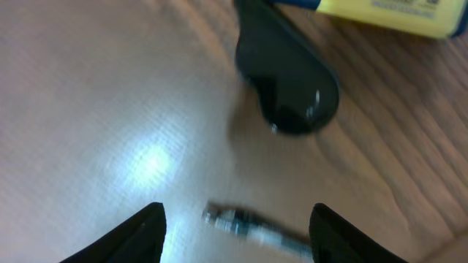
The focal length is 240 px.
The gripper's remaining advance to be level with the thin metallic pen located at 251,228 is 48 mm.
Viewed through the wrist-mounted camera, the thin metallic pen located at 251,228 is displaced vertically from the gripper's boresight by 61 mm down.
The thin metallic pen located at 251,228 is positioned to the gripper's right.
